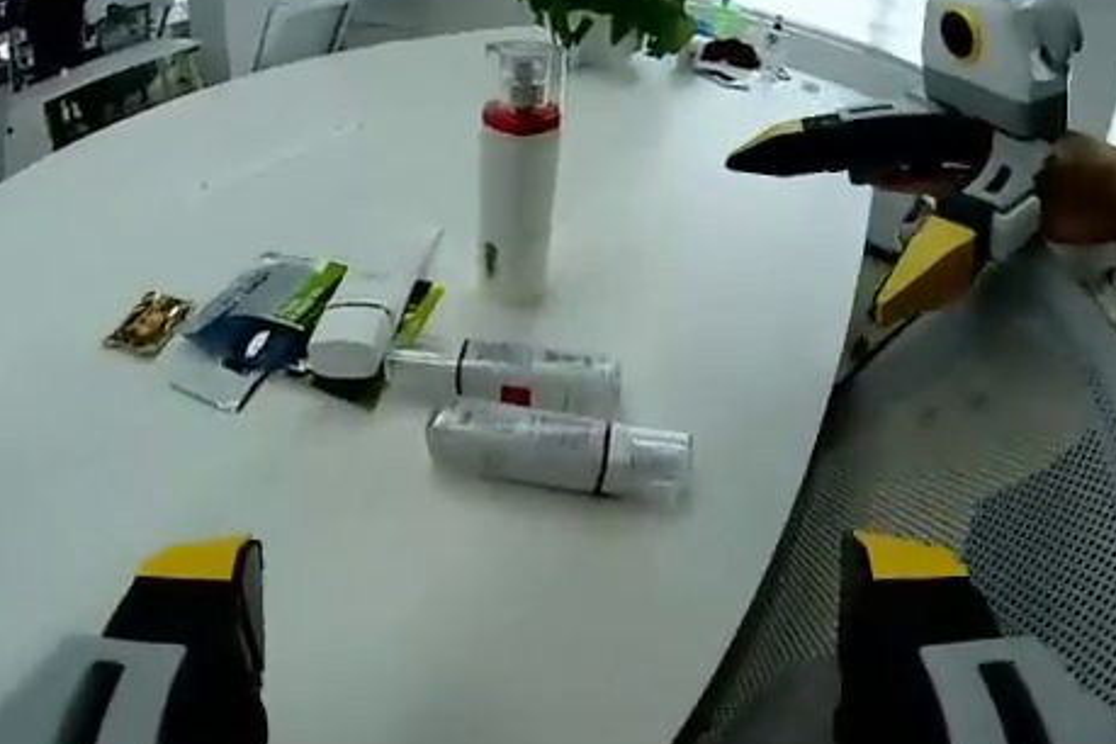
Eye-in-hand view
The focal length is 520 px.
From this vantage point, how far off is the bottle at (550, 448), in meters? 0.225 m
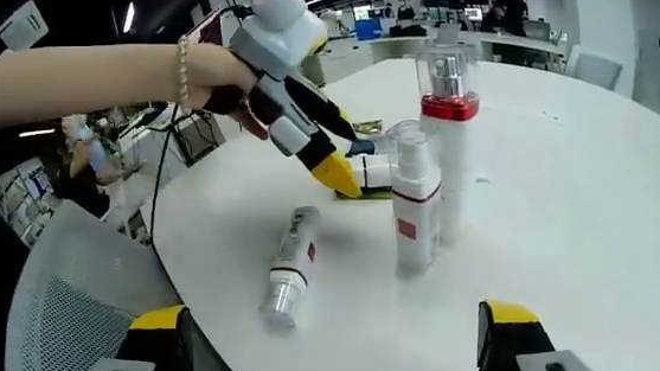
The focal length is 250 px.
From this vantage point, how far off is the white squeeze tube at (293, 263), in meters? 0.206 m
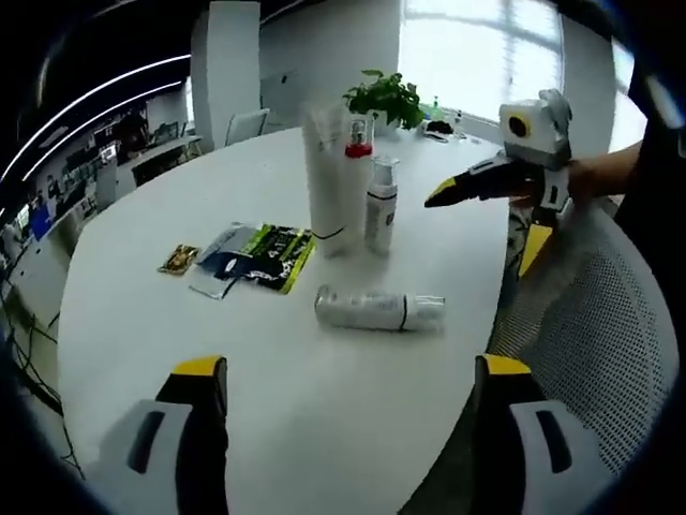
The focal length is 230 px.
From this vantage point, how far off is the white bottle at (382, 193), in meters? 0.238 m
